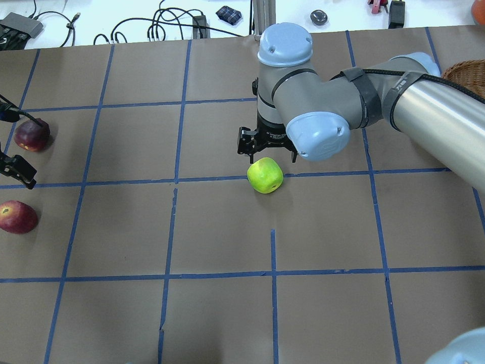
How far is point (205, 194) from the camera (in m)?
0.872
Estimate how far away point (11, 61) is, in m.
1.100
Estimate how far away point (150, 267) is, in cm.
80.5
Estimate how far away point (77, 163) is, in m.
0.937
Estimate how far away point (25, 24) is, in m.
1.234
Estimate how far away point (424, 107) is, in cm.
40.9
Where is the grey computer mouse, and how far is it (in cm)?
(319, 17), 119.5 cm
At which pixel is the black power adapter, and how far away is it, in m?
(397, 8), 1.179 m
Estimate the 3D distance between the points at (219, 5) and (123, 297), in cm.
101.9
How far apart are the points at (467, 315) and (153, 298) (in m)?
0.668
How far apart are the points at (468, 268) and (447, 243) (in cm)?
6.5
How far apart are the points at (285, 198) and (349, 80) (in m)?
0.432
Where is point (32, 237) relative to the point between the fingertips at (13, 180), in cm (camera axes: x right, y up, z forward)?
-1.6, -13.7, 8.7
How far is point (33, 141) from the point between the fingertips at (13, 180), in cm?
17.8
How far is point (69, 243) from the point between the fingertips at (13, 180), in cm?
18.5
